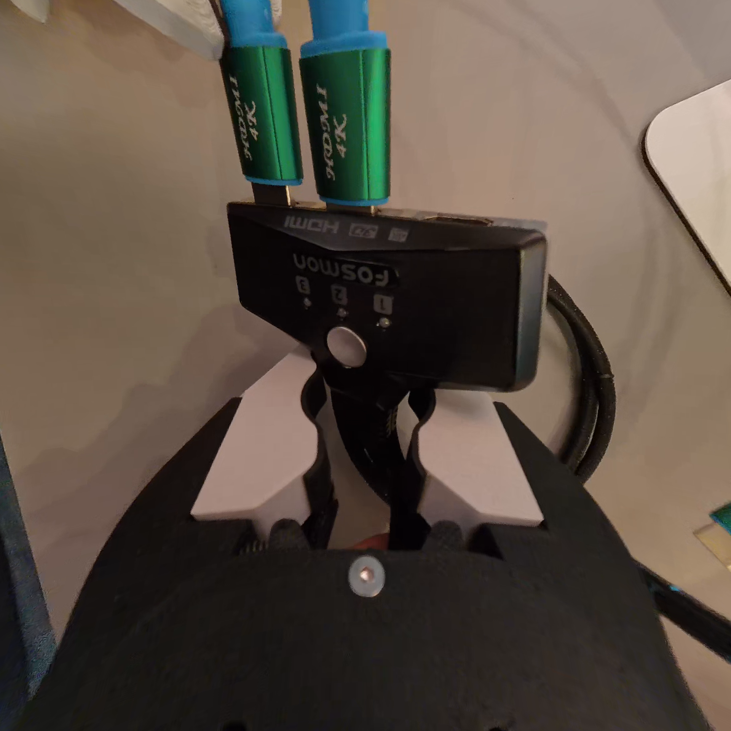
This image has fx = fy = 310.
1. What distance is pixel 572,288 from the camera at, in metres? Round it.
Somewhere near 0.18 m.
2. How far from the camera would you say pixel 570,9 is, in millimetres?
Somewhere near 204 mm.
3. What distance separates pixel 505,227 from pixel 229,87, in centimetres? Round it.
I get 7 cm.
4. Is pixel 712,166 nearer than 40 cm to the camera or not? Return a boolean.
true
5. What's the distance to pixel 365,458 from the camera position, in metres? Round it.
About 0.13 m from the camera.
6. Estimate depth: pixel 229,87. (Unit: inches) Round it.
Looks like 3 in.
